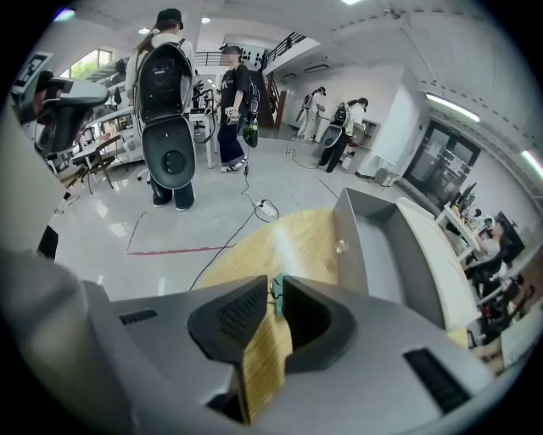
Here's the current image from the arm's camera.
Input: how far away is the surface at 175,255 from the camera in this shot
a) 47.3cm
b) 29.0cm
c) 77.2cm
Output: c) 77.2cm
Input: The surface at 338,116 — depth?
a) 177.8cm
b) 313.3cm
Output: a) 177.8cm
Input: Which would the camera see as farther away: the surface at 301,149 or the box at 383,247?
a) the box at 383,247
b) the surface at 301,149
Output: b) the surface at 301,149
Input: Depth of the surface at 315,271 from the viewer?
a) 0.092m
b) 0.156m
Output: b) 0.156m
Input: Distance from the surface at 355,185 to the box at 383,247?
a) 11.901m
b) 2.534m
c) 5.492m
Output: b) 2.534m
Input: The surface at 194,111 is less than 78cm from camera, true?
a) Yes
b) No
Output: b) No
